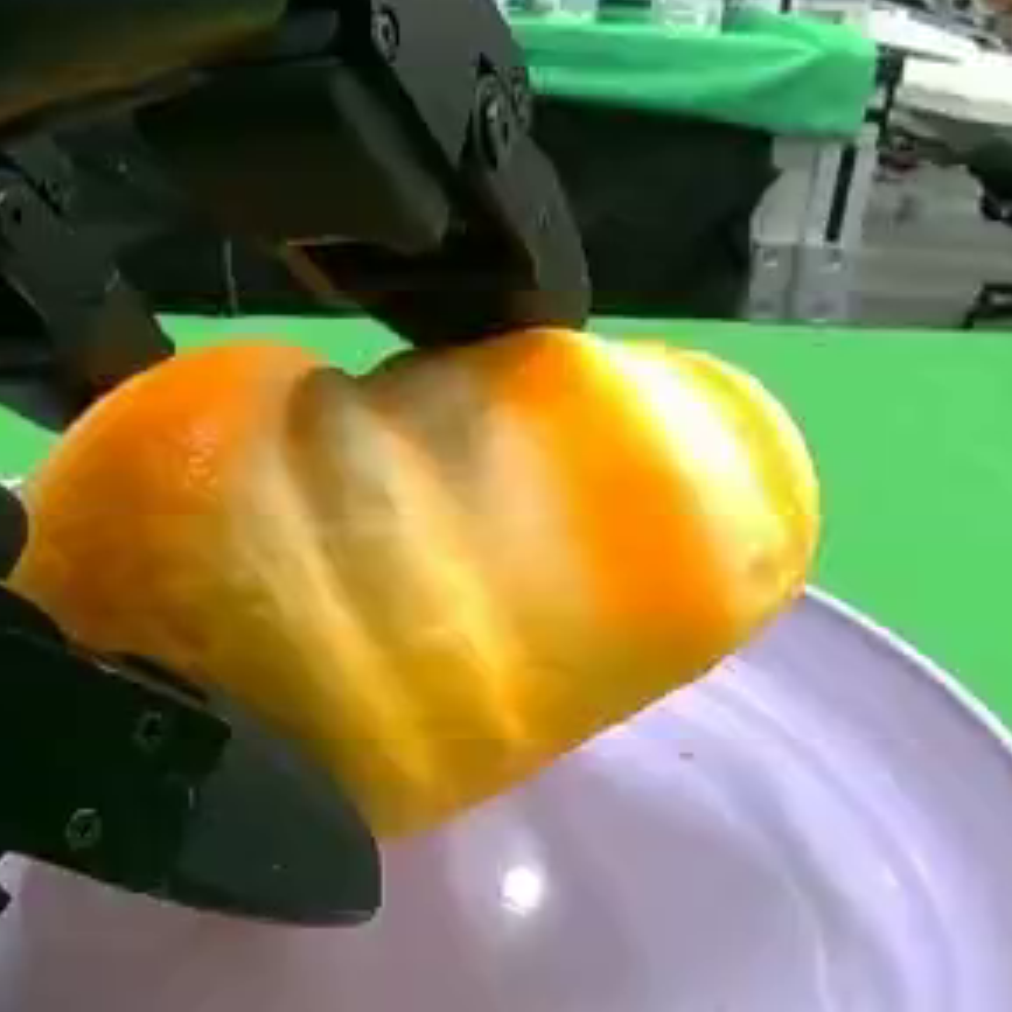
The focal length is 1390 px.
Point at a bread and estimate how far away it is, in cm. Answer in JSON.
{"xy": [414, 562], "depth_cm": 13.3}
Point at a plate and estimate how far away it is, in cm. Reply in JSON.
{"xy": [796, 999], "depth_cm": 17.6}
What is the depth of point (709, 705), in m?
0.235
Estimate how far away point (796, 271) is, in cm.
97.5
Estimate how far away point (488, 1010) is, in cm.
17.1
